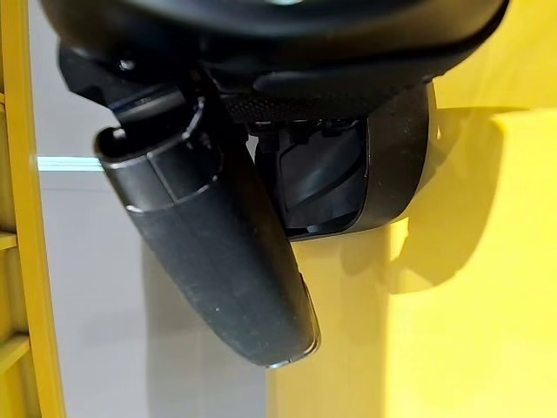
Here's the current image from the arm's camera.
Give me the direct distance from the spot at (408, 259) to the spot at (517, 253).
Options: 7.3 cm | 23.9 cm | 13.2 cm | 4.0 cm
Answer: 4.0 cm
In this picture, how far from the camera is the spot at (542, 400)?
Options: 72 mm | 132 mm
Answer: 72 mm
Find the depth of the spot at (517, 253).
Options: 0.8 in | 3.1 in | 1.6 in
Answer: 3.1 in
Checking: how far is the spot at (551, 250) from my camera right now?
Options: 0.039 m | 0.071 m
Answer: 0.071 m
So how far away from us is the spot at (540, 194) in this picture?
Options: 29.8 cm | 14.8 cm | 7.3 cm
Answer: 7.3 cm
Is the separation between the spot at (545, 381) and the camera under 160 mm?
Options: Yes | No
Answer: Yes
